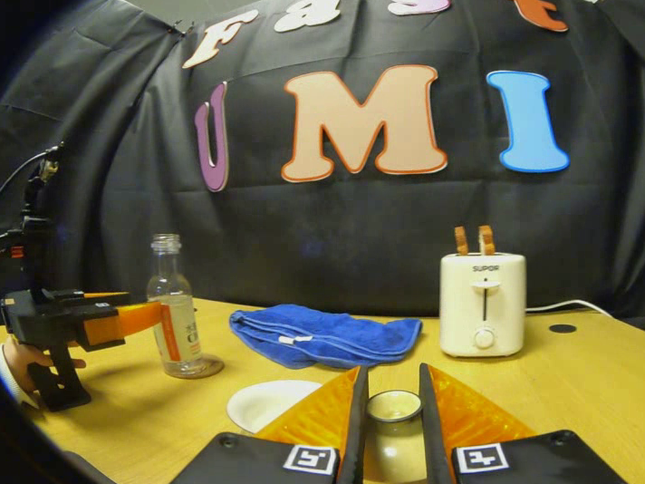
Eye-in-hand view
Q1. So how far away from us is the spot at x=366, y=240 in this picture? Use centimeters.
A1. Approx. 68.3 cm

Q2. So how far away from us is the spot at x=306, y=273 in this picture? Use centimeters.
A2. Approx. 75.2 cm

Q3. So how far away from us is the spot at x=354, y=287 in this picture? Use centimeters.
A3. Approx. 71.3 cm

Q4. So how far away from us is the spot at x=384, y=109 in this picture? Use centimeters.
A4. Approx. 64.6 cm

